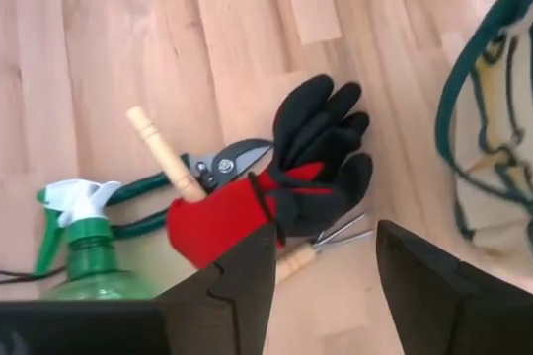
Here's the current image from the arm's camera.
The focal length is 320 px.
Tell me whether the jaws would still fall short of the bag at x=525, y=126 once pushed 4 cm along their axis.
=> Yes.
What vertical correction in the tool frame aligns the tool tip with the bag?
=> Up by 2.1 cm.
